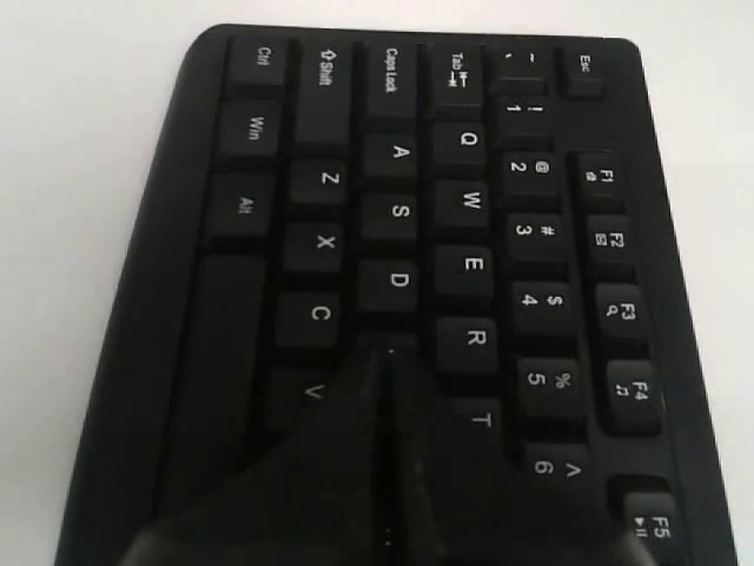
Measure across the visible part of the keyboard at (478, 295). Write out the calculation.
Actual size ≈ 14.2 cm
Opposite edges: (117, 295), (685, 295)
Size in the image = 685 − 117 = 568 px
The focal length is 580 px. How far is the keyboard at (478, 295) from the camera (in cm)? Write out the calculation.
Distance = focal length × actual size ÷ size in the image = 580 × 14.2 ÷ 568 = 14.5 cm
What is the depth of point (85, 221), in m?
0.162
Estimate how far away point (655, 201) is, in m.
0.158
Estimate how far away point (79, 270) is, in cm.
15.6
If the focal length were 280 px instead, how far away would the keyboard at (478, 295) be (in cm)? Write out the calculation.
Distance = focal length × actual size ÷ size in the image = 280 × 14.2 ÷ 568 = 7.0 cm
